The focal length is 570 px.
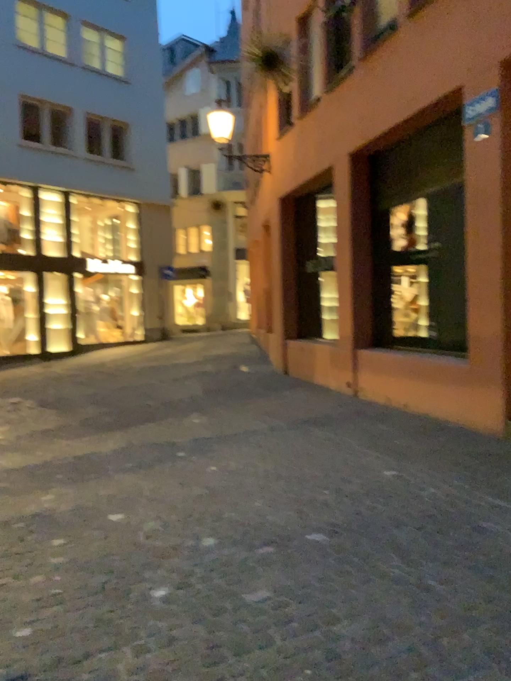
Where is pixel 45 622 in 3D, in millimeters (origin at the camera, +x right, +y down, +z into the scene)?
(-927, 1283, 2525)

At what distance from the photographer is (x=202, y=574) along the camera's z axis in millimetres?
2844

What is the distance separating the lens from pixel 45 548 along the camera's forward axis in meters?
3.36

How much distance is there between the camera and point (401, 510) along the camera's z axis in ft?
11.4

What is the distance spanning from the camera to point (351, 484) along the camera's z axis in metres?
4.04

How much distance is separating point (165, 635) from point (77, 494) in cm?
229

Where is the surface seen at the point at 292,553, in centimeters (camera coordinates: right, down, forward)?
(20, 116, 300)

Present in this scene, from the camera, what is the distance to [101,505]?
4090 millimetres

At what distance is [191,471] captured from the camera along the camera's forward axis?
15.5 feet

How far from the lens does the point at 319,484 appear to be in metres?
4.10

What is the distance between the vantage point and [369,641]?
2182mm

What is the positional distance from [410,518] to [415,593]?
0.86 m

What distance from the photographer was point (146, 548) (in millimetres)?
3244

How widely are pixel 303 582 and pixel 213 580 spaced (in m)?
0.44

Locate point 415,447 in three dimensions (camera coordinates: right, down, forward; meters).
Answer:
(1.38, 0.98, 4.90)
